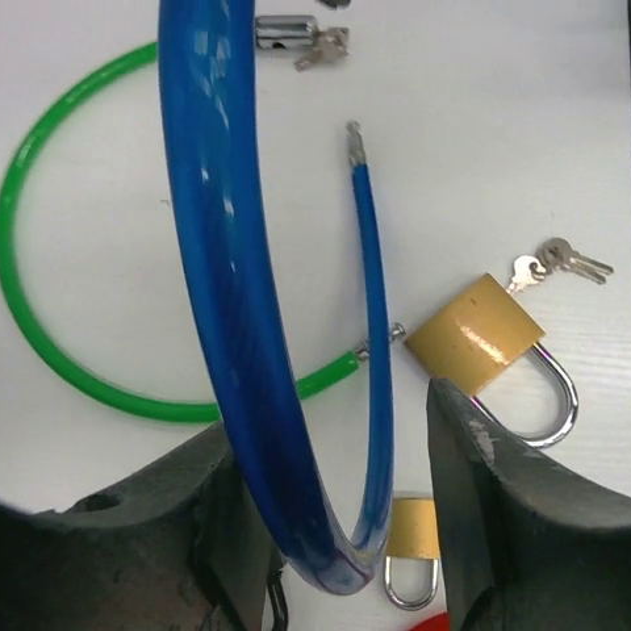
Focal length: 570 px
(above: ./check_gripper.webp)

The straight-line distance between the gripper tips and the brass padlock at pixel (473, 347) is 0.19 meters.
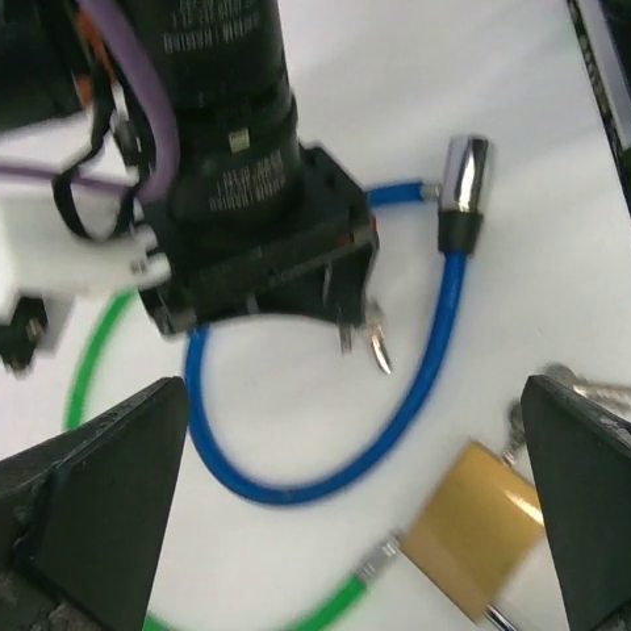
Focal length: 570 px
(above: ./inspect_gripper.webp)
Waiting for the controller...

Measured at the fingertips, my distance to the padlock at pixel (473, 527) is 0.14 meters.
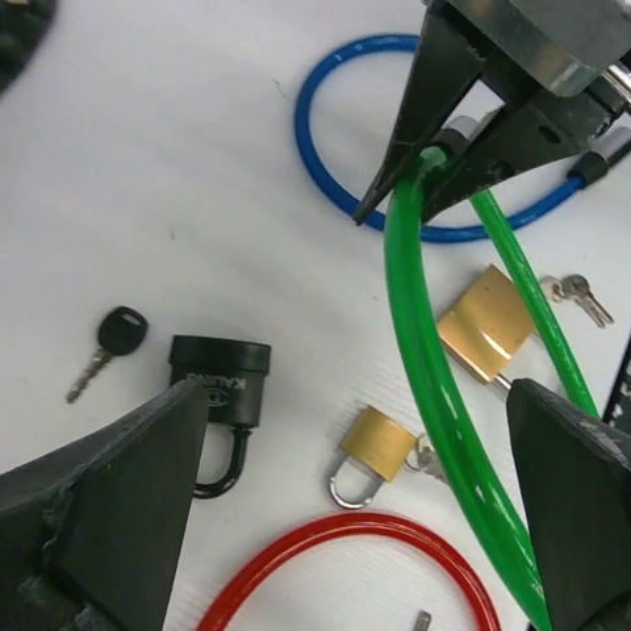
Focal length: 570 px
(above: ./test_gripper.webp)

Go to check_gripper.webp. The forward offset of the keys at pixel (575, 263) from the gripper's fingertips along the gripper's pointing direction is 0.17 meters.
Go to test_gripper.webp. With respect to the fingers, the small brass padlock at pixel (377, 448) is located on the right.
